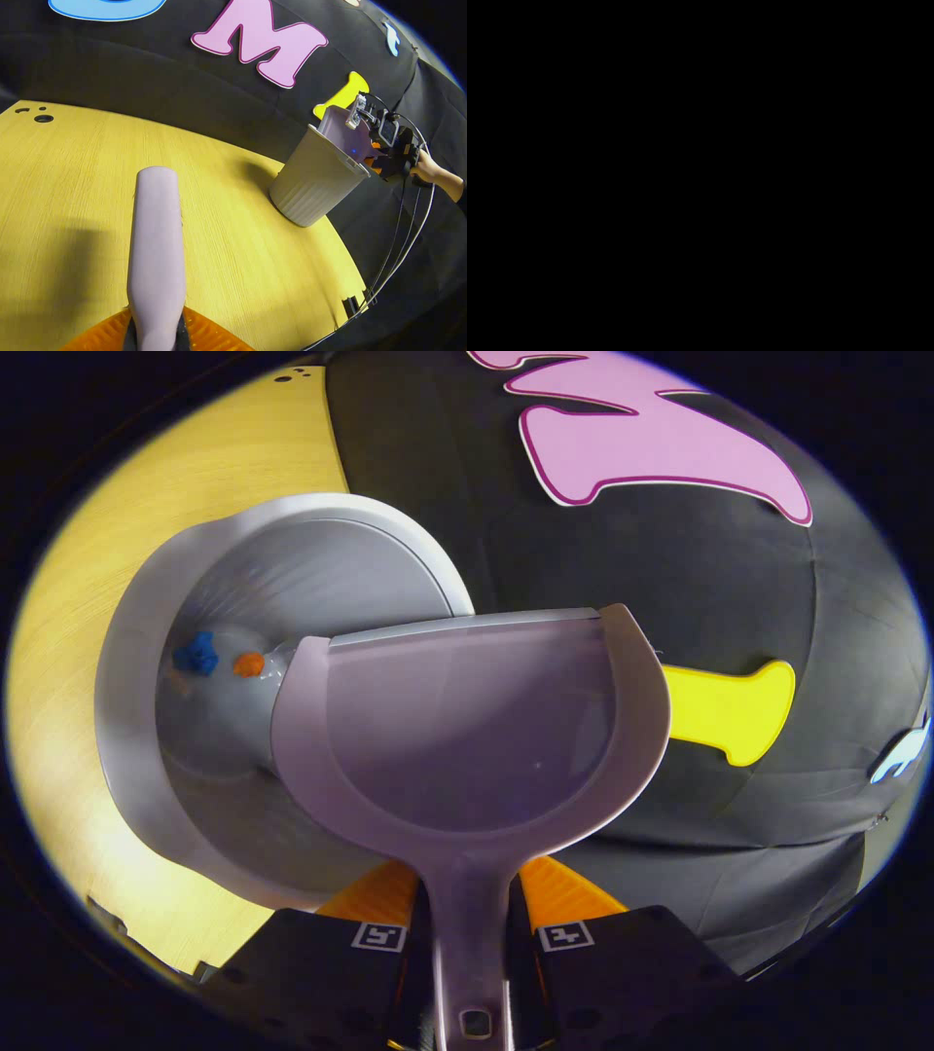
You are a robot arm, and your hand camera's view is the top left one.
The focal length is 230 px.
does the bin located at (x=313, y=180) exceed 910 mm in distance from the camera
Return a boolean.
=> False
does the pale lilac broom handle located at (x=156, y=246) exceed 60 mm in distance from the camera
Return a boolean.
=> True
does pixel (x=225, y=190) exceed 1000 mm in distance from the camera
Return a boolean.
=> False
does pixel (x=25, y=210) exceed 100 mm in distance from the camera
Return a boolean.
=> True
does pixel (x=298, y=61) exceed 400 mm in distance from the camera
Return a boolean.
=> True
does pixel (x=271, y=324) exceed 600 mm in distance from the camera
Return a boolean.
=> False
